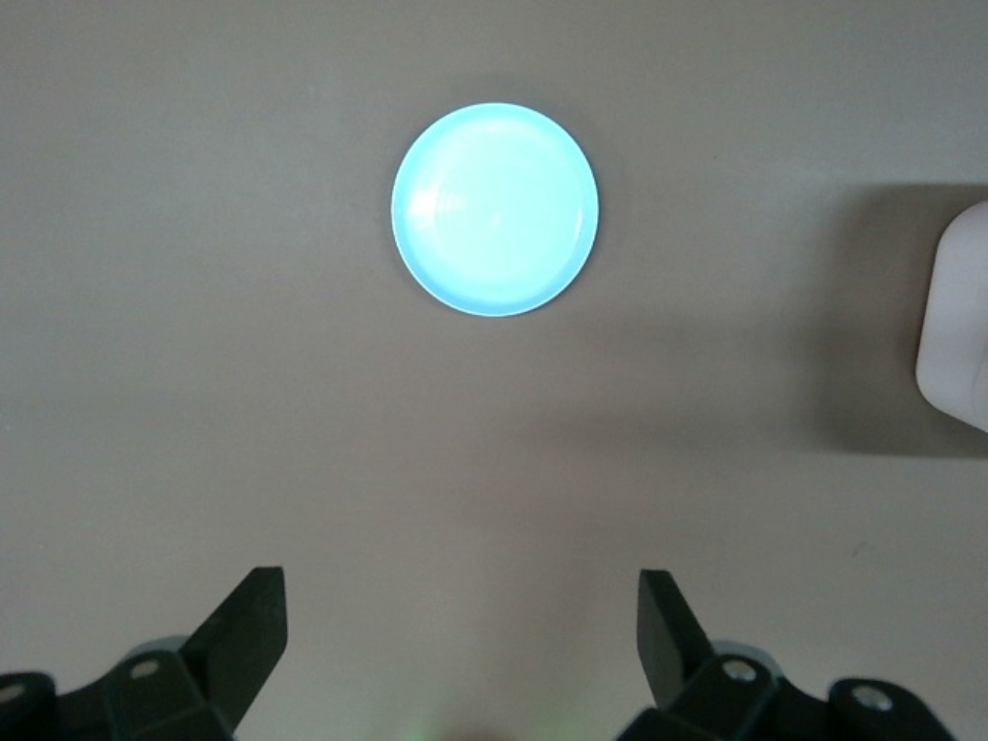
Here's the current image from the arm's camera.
The distance from the fingertips to the blue plate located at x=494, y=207 is 44.0 centimetres.
